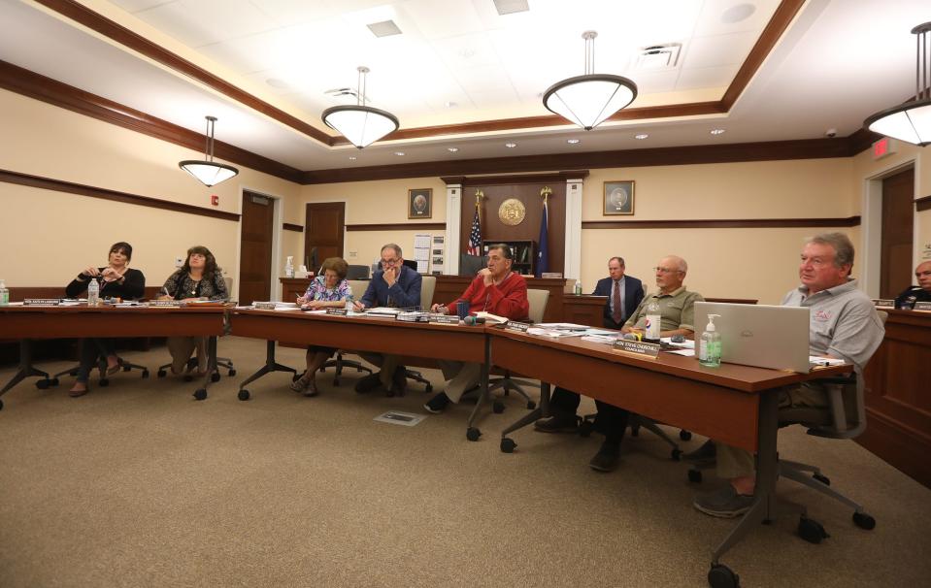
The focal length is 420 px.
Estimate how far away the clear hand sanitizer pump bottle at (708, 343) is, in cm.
156.7
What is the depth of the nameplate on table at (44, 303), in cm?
314.5
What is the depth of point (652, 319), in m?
1.99
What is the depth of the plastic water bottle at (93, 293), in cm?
322.5
